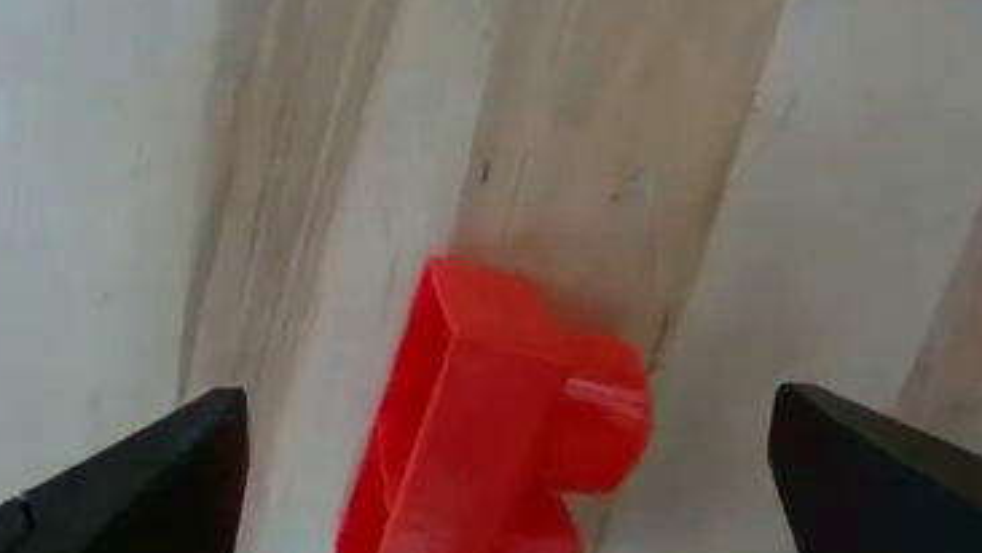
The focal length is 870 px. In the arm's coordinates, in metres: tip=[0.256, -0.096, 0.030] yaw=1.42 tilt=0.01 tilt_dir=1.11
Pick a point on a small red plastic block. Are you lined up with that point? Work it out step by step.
Small red plastic block: pixel (516, 398)
Where the gripper would land: (506, 365)
Offset right in the picture ≈ 0.001 m
Offset up in the picture ≈ -0.006 m
Picture right, in the arm's axes = (cos(yaw), sin(yaw)) = (cos(1.42), sin(1.42)) = (0.150, 0.989)
Picture up, in the arm's axes = (-sin(yaw), cos(yaw)) = (-0.989, 0.150)
Move = offset right · picture right + offset up · picture up = 0.001 · (0.150, 0.989) + (-0.006) · (-0.989, 0.150) = (0.006, 0.000) m
Target = tip + move = (0.256, -0.096) + (0.006, 0.000) = (0.262, -0.096) m
Length of the move = √(0.006² + 0.000²) = 0.006 m
Lined up (within 0.02 m)? 0.006 < 0.02, so yes
